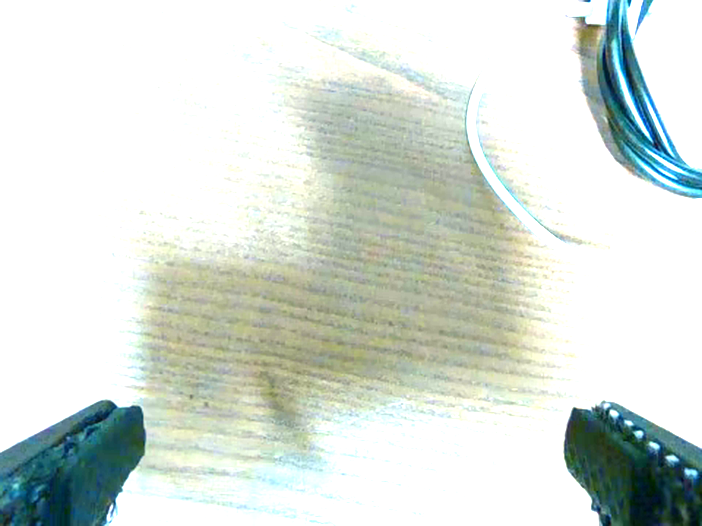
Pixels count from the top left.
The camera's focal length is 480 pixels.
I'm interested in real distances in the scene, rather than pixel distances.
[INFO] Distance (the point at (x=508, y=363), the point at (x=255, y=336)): 8cm
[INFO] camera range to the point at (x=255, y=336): 15cm
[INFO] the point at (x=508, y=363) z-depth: 15cm
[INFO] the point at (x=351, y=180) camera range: 16cm
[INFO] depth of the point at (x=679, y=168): 15cm
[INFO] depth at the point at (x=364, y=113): 17cm
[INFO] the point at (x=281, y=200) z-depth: 16cm
